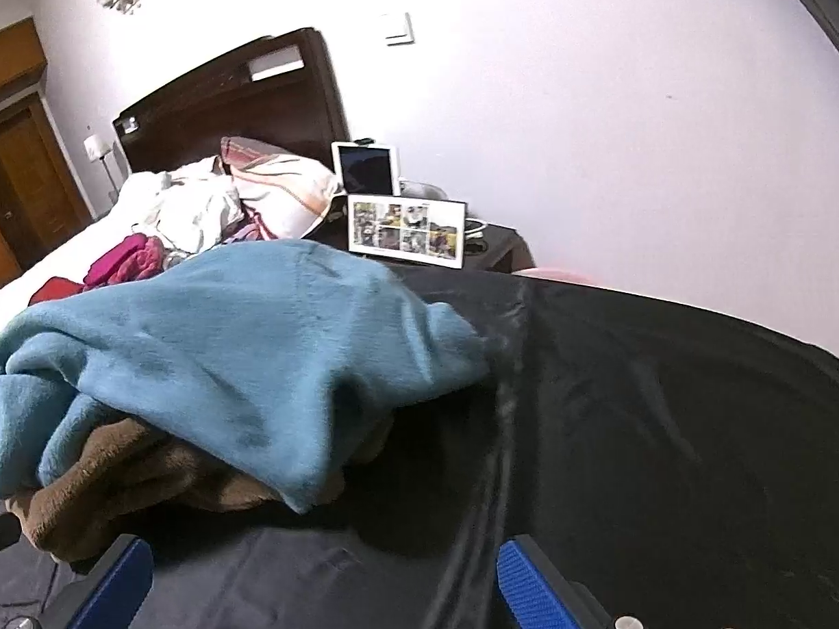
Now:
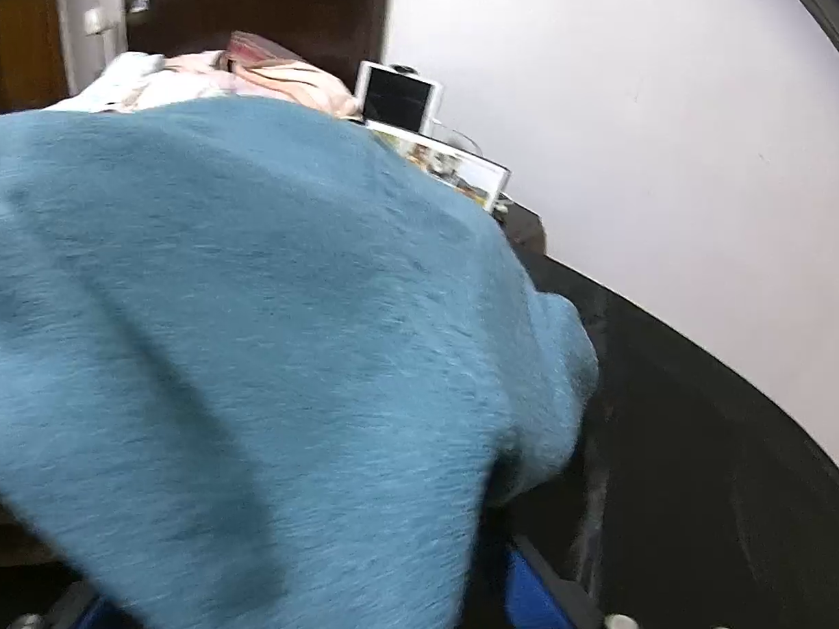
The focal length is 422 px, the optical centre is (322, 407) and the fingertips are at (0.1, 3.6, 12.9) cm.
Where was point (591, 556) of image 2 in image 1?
[503, 446]
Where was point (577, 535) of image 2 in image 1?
[491, 437]
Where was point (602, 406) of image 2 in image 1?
[512, 362]
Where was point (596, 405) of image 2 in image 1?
[505, 362]
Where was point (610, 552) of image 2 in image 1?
[520, 444]
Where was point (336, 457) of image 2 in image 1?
[286, 399]
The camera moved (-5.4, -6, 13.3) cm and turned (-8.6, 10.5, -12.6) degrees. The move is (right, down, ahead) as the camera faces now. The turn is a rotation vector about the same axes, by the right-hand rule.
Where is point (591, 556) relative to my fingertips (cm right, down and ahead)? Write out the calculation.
Same point in image 1: (503, 446)
Lens distortion: too large to triangulate
Depth ≈ 15.4 cm
Right of the camera ≈ 12.2 cm
Down from the camera ≈ 6.7 cm
Offset = (right, down, depth) - fingertips = (12.2, 6.7, 15.4) - (0.1, 3.6, 12.9) = (12.1, 3.1, 2.5) cm
If I closed now, would that point be between the fingertips? no
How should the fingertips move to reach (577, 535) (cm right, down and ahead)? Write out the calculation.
Same point in image 1: (491, 437)
Lens distortion: too large to triangulate
Depth ≈ 16.0 cm
Right of the camera ≈ 11.6 cm
Down from the camera ≈ 5.8 cm
Offset = (right, down, depth) - fingertips = (11.6, 5.8, 16.0) - (0.1, 3.6, 12.9) = (11.5, 2.2, 3.1) cm
If I closed now, would that point be between the fingertips? no
